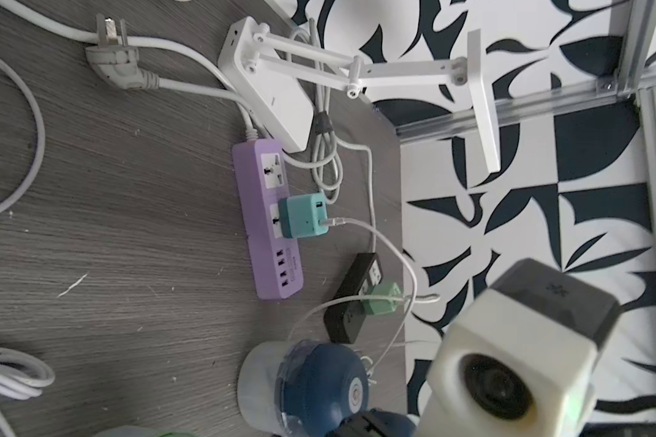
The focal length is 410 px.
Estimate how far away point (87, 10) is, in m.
0.299
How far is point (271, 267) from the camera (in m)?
0.424
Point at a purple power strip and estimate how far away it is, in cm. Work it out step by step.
Position in the image: (258, 162)
Edge pixels: (254, 140), (282, 298)
Span in pixels = sqrt((282 - 254)**2 + (298 - 140)**2) = 160 px
Real span ~ 15.5 cm
Depth = focal length * real span / span in pixels = 410 * 15.5 / 160 = 39.7 cm
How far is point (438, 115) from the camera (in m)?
0.879
